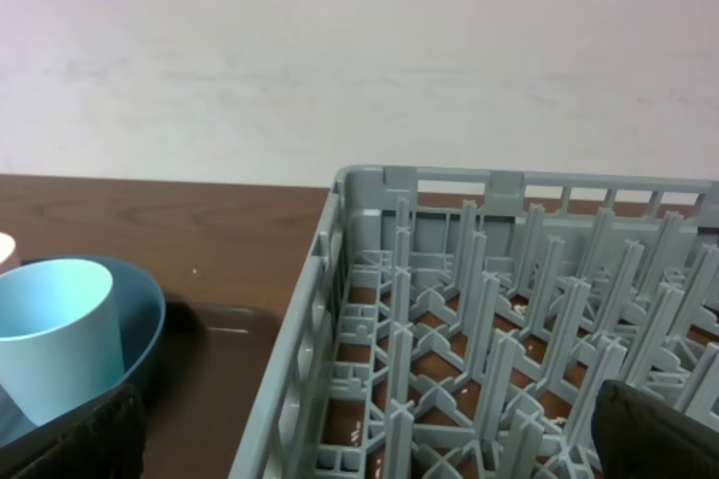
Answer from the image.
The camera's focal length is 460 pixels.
1. Determine the axial distance between the fingertips and the brown tray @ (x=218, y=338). Use cm.
23 centimeters
2. How far ahead of the fingertips is the light blue cup, measured along the gripper's pointing direction? Use cm.
16 centimeters
3. Say whether the light blue cup is left of the gripper. Answer yes or no.
yes
4. Determine whether the brown tray is positioned to the right of the gripper in the frame. Answer yes or no.
no
